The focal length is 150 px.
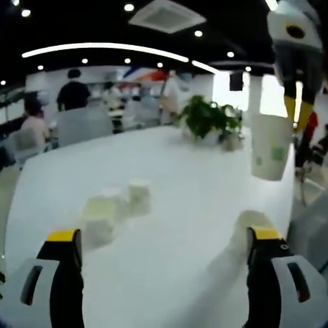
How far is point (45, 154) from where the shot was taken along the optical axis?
0.745 m

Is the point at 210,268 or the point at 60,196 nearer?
the point at 210,268

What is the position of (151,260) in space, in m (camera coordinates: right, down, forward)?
(-0.023, 0.182, 0.230)

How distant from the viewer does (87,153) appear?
73.0 centimetres

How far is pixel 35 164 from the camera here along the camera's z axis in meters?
0.598

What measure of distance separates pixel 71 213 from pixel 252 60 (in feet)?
16.973

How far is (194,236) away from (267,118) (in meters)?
0.266

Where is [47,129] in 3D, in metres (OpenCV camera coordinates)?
(-1.689, -0.519, 1.572)

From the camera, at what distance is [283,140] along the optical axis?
0.130 meters

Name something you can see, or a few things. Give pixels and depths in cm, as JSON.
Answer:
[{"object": "loose cups", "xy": [100, 219], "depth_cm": 22.9}, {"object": "potted plant", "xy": [203, 115], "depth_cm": 74.1}]

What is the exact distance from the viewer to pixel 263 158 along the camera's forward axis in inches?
6.00

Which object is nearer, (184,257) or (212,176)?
(184,257)

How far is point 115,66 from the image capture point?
4065mm

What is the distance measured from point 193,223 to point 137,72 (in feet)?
18.699

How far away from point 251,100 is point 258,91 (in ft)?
1.548

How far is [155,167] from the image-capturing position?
23.28 inches

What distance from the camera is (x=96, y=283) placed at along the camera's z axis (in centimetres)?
17.0

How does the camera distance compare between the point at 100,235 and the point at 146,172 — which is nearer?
the point at 100,235
